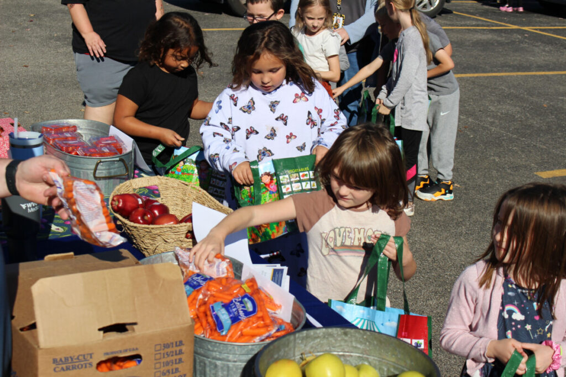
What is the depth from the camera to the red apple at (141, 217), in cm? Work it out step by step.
Edge pixels: (128, 217), (153, 217)
True size parallel to the image plane ≈ 11.8 cm
Size in the image = 153 - 128 = 25 px
Focal length ≈ 530 px
Depth = focal length * true size / size in the image = 530 * 11.8 / 25 = 250.2 cm
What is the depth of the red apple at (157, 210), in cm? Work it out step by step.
Edge pixels: (146, 208), (169, 212)
True size parallel to the image plane ≈ 11.7 cm
Size in the image = sqrt((169 - 146)^2 + (212 - 208)^2) = 23 px
Depth = focal length * true size / size in the image = 530 * 11.7 / 23 = 269.6 cm
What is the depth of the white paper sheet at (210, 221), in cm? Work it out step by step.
Edge pixels: (193, 202), (251, 264)
True size parallel to the image plane ≈ 36.0 cm
Size in the image = sqrt((251 - 193)^2 + (264 - 202)^2) = 85 px
Depth = focal length * true size / size in the image = 530 * 36.0 / 85 = 224.5 cm
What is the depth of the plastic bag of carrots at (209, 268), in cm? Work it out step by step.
Edge pixels: (178, 263), (231, 262)
True size parallel to the image plane ≈ 19.3 cm
Size in the image = sqrt((231 - 178)^2 + (263 - 262)^2) = 53 px
Depth = focal length * true size / size in the image = 530 * 19.3 / 53 = 193.0 cm
